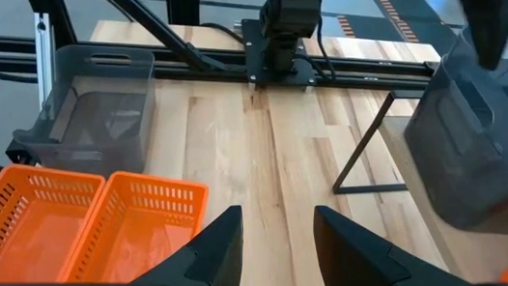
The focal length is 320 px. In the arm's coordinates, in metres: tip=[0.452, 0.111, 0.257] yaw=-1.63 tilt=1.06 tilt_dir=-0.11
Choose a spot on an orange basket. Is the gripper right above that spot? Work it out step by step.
Orange basket: at (14, 242)
Where the gripper would land: below the picture
Gap right in the picture: about -0.257 m
Gap up in the picture: about 0.100 m
Picture right, in the arm's axes = (cos(yaw), sin(yaw)) = (cos(-1.63), sin(-1.63)) = (-0.059, -0.998)
Picture up, in the arm's axes = (-sin(yaw), cos(yaw)) = (0.998, -0.059)
Move = gap right * picture right + gap up * picture up = -0.257 * (-0.059, -0.998) + 0.100 * (0.998, -0.059) = (0.115, 0.251) m
Goal = tip + move = (0.452, 0.111) + (0.115, 0.251) = (0.567, 0.362) m
Distance to move = sqrt(0.115^2 + 0.251^2) = 0.276 m
Lined up (within 0.02 m)? 0.276 >= 0.02, so no
